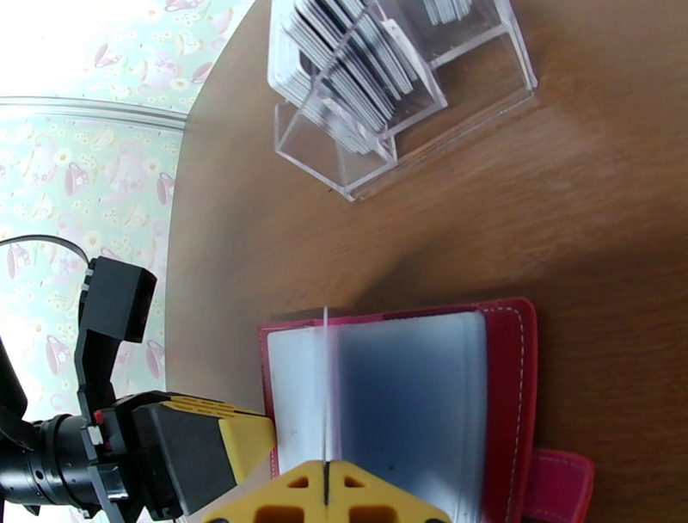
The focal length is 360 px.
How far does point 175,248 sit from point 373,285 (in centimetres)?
43.1

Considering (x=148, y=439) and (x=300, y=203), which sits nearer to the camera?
(x=148, y=439)

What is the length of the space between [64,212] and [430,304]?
652 mm

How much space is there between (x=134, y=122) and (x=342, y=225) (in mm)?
644

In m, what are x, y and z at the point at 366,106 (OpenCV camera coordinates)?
(0.009, -0.056, 0.105)

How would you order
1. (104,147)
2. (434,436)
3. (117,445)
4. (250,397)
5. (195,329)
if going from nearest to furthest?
(434,436) → (117,445) → (250,397) → (195,329) → (104,147)

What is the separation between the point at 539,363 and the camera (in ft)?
0.283

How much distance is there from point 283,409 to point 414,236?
10.4 centimetres

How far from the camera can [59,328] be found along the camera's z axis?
1.534 feet

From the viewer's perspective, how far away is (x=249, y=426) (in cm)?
16.5

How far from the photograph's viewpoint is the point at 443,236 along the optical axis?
0.118m

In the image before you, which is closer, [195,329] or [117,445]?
[117,445]

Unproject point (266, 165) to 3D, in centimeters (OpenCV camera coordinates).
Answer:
(-5.0, -8.2, 24.1)

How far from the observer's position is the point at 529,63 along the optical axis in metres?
0.084

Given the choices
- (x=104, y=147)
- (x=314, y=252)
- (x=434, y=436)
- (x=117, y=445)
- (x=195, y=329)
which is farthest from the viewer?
(x=104, y=147)

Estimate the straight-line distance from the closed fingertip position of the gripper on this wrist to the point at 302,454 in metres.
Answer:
0.073

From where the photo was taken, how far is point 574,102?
76 millimetres

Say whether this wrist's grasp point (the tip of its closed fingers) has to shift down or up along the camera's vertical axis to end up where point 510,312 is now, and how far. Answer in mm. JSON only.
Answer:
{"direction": "up", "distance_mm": 42}

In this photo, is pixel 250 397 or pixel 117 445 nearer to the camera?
pixel 117 445

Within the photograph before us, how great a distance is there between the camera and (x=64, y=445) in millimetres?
133

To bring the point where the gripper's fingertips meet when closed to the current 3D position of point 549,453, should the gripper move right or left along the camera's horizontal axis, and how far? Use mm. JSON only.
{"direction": "right", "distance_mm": 55}

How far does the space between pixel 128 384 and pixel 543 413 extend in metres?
0.629

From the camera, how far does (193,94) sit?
567 millimetres

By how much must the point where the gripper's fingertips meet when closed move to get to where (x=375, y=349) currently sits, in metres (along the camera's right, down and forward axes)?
(0.010, -0.027, 0.029)

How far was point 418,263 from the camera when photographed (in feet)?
0.414

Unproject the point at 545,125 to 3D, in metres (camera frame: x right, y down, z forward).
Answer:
(0.061, -0.047, 0.085)

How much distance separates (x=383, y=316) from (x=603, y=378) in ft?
0.261
